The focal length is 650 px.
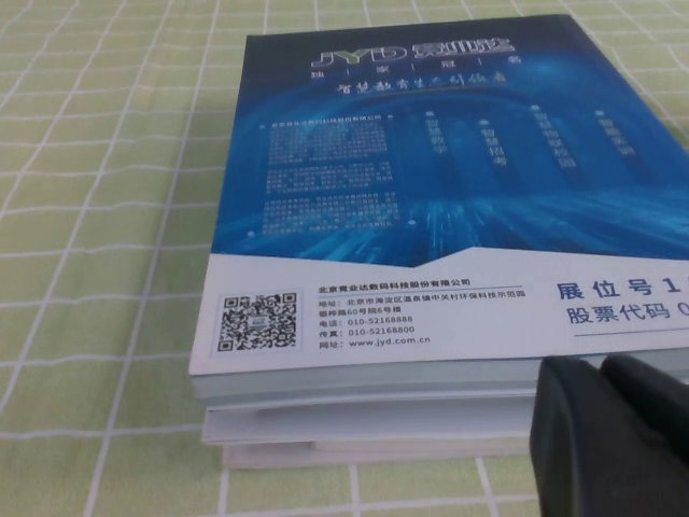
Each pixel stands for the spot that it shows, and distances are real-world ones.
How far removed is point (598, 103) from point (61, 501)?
1.011 feet

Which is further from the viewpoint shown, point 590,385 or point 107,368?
point 107,368

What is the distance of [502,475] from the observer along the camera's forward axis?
24.9cm

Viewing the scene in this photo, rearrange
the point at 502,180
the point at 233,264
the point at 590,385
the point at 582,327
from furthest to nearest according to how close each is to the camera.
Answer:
the point at 502,180
the point at 233,264
the point at 582,327
the point at 590,385

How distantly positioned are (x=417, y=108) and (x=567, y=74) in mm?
91

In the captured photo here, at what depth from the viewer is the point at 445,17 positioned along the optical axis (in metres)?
0.615

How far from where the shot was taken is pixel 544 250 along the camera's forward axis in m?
0.255

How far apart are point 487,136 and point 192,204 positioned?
0.178 metres

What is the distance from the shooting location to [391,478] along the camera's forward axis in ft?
0.816

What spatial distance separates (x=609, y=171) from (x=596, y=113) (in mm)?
55

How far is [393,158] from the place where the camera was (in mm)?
311

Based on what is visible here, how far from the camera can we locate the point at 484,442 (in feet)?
0.839

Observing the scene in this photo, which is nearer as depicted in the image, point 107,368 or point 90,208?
point 107,368

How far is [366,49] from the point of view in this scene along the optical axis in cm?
41.1

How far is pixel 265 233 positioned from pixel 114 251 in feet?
0.415

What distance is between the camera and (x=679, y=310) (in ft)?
0.748

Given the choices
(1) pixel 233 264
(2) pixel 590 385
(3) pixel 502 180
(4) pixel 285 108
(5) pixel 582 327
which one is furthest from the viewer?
(4) pixel 285 108

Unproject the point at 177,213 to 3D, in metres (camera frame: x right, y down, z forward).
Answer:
(-0.095, -0.032, 0.385)

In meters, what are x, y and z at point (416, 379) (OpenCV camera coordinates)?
(0.027, 0.039, 0.225)

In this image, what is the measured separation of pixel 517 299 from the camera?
9.28 inches

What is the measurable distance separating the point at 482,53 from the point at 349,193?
16.4 cm

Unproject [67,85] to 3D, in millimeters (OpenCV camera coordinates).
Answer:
(-216, -145, 525)

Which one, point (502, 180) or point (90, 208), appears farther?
point (90, 208)
